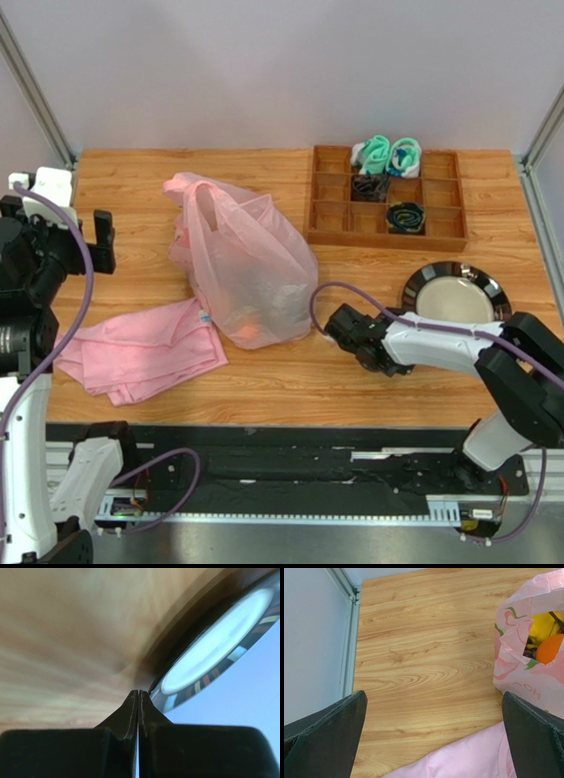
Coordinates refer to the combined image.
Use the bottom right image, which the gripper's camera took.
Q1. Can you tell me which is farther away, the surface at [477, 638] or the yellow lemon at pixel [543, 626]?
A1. The surface at [477, 638].

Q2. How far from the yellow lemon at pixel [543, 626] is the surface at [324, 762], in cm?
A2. 45.7 cm.

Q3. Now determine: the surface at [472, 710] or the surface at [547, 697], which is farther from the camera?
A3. The surface at [472, 710].

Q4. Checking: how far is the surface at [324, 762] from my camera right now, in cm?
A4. 9.6 cm.

